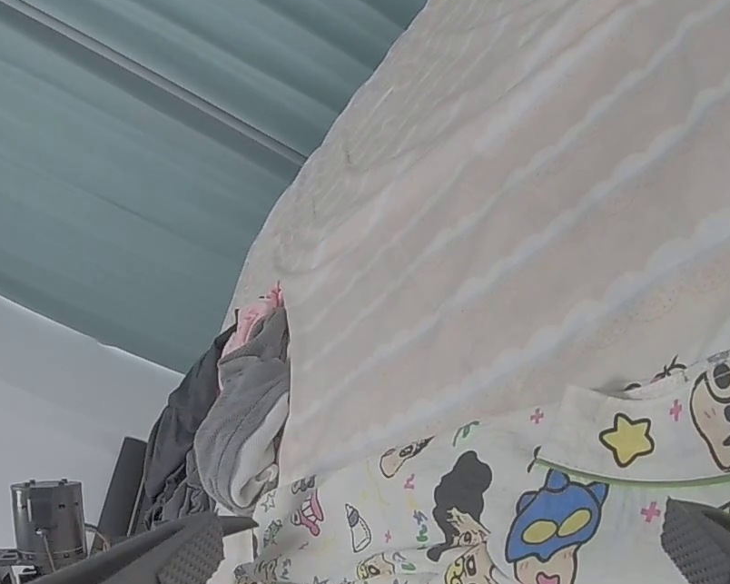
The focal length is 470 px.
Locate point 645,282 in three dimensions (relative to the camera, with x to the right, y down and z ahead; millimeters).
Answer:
(138, -4, 208)

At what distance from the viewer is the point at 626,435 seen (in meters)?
0.167

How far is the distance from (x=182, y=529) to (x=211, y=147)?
1751mm

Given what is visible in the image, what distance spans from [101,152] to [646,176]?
1.931m

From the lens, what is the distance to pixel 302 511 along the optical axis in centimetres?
36.5

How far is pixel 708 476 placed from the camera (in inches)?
4.98

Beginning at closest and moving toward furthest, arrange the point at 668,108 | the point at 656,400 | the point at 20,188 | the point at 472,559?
the point at 656,400 < the point at 472,559 < the point at 668,108 < the point at 20,188

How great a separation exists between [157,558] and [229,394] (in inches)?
22.61

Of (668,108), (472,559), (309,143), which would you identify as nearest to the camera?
(472,559)

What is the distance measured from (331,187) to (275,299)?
255 millimetres

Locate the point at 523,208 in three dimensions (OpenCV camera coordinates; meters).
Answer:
(0.115, -0.061, 0.328)

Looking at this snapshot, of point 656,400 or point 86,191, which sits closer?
point 656,400

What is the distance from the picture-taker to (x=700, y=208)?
192 mm

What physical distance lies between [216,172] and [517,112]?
153.6 centimetres

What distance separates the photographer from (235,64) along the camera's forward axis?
144.8cm

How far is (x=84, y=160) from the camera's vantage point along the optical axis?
1707 millimetres

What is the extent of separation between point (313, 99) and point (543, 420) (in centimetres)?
151.2

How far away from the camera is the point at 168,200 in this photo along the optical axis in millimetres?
1828

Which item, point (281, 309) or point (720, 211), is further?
point (281, 309)

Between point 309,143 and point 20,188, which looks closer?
point 309,143

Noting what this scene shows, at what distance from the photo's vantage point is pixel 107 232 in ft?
6.402

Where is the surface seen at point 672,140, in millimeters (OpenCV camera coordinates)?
(172, -86, 223)

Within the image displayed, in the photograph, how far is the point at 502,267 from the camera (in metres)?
0.321
